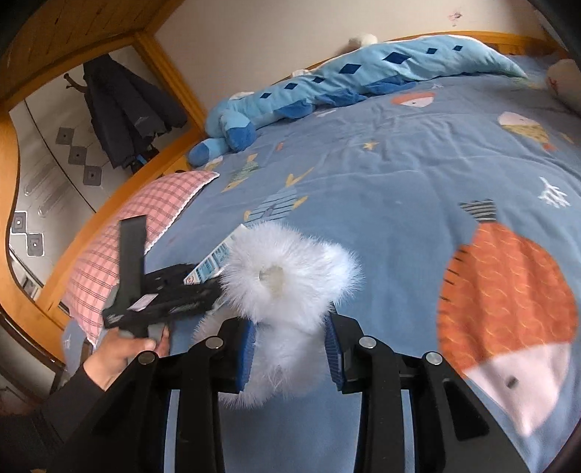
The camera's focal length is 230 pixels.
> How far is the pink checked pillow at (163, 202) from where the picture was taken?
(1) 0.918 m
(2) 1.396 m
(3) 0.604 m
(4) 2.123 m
(3) 0.604 m
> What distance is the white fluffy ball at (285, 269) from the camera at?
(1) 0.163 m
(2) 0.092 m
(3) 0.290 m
(2) 0.092 m
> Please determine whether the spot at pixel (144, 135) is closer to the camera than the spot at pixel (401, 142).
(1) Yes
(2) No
(2) No
